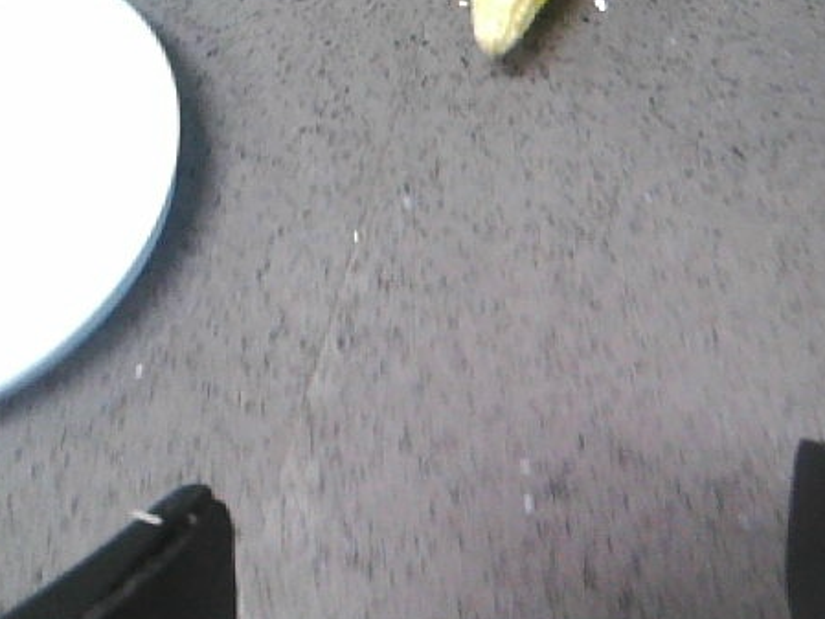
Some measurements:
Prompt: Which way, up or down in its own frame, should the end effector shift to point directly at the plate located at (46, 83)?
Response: up

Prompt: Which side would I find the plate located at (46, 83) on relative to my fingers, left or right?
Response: left

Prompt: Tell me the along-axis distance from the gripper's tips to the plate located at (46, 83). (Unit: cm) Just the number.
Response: 24.5

